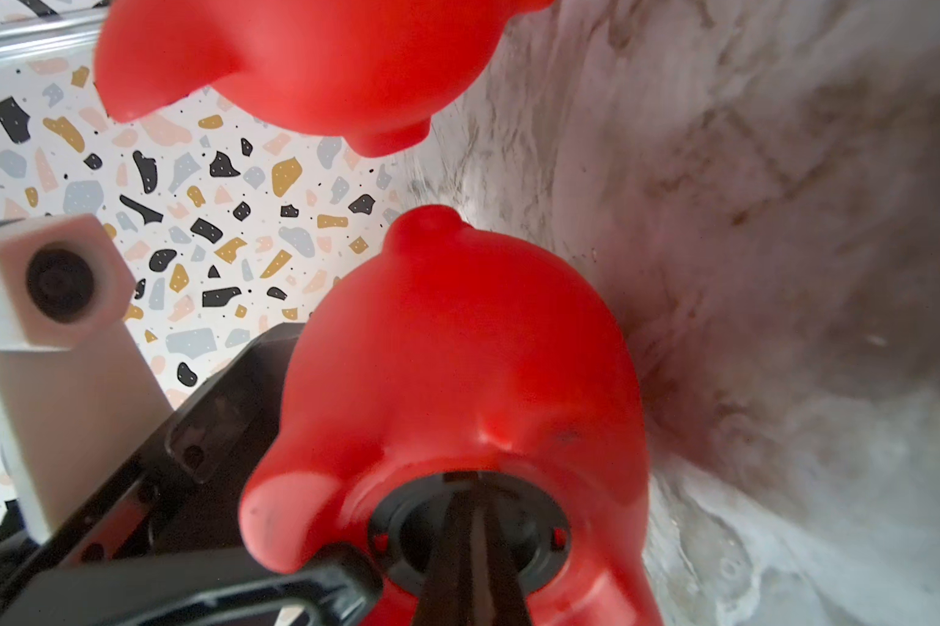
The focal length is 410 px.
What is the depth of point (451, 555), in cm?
7.5
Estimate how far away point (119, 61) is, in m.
0.083
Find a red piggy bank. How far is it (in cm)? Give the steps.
Position in the image: (338, 25)
Edge pixels: (100, 39), (498, 39)
Apparent size = 498 - 100 = 398 px
Physical size ≈ 8.6 cm
Distance from the camera = focal length * physical size / apparent size = 410 * 8.6 / 398 = 8.9 cm
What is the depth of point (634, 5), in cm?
8.9
